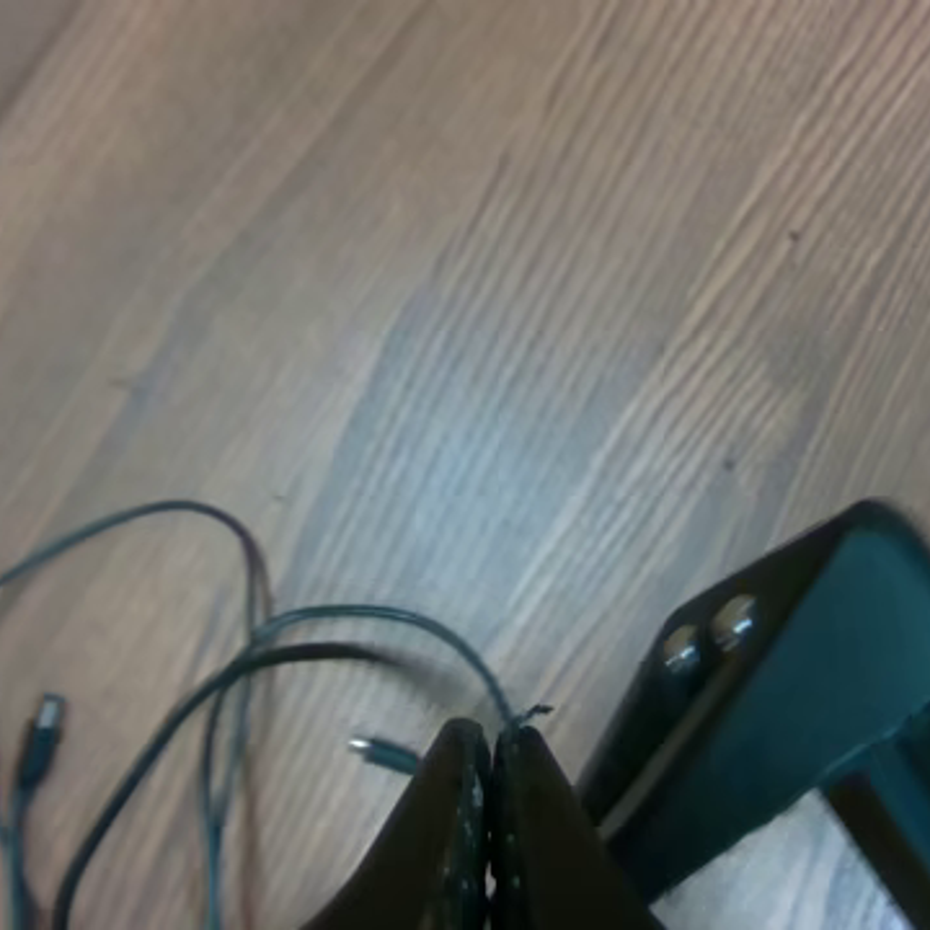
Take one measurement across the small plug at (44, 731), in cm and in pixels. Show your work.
Actual size ~ 4.2 cm
Edge pixels: (28, 789), (55, 697)
Size in pixels = sqrt((55 - 28)**2 + (789 - 697)**2) = 96 px
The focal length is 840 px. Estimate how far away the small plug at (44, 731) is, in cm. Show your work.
Distance from the camera = focal length * actual size / size in pixels = 840 * 4.2 / 96 = 36.8 cm
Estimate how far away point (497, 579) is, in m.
0.39
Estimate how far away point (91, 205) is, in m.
0.44
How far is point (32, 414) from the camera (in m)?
0.42
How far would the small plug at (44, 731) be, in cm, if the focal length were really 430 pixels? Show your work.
Distance from the camera = focal length * actual size / size in pixels = 430 * 4.2 / 96 = 18.8 cm
